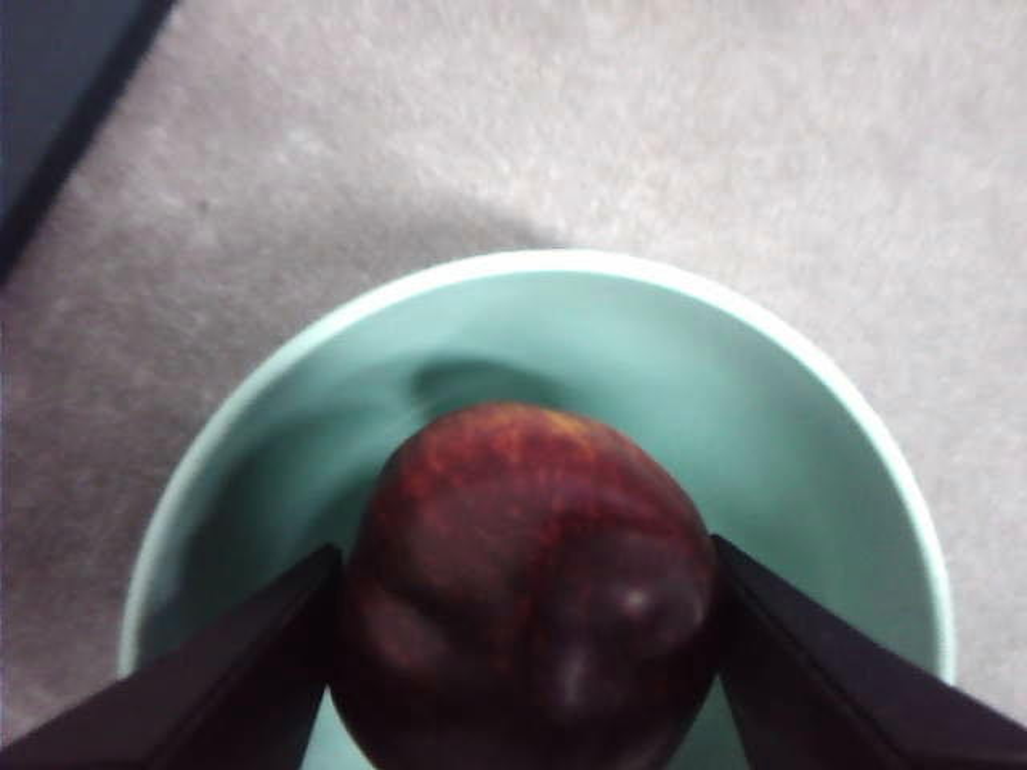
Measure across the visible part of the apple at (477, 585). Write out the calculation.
Real span ≈ 5.2 cm
Edges: (344, 585), (716, 585)
Span in pixels = 716 - 344 = 372 px
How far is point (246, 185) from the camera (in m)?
0.163
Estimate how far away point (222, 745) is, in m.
0.083
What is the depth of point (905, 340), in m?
0.176
